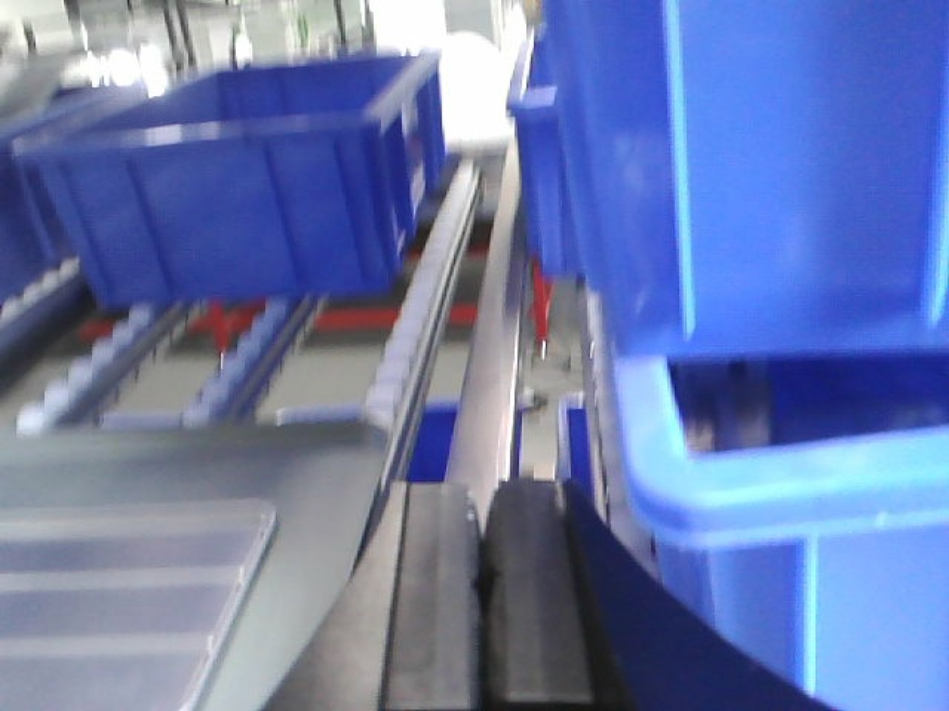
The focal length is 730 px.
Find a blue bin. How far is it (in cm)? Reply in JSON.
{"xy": [252, 184], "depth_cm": 66.6}
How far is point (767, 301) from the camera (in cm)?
22.9
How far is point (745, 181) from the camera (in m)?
0.214
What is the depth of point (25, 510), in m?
0.448
